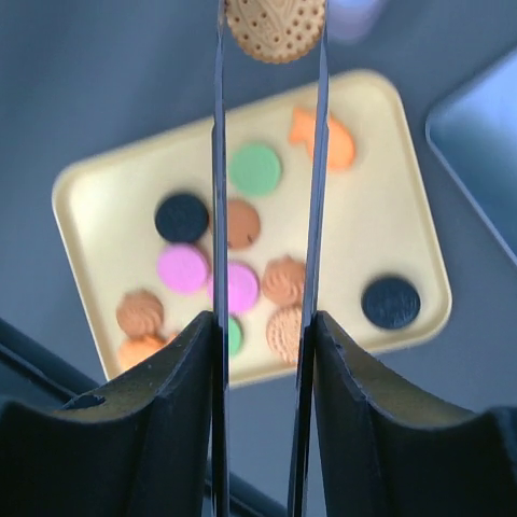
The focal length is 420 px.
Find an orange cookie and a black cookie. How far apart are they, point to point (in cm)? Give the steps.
Orange cookie: at (277, 31), depth ≈ 15.3 cm
Black cookie: at (391, 304), depth ≈ 34.3 cm
Offset across the image ≈ 15.1 cm
Depth offset = 34.3 − 15.3 = 19.0 cm
Total distance = √(offset across the image² + depth offset²) = √(15.1² + 19.0²) = 24.3 cm
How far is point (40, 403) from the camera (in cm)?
40.4
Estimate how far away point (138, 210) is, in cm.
37.2
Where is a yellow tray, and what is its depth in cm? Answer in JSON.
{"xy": [379, 232], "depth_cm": 35.0}
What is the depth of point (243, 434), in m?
0.384
